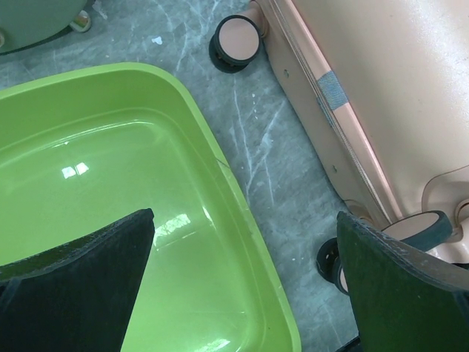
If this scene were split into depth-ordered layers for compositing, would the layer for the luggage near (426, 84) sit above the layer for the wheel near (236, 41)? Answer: yes
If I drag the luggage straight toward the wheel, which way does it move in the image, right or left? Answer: left
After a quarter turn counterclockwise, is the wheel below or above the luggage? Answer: below
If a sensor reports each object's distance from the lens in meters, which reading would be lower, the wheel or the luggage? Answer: the luggage
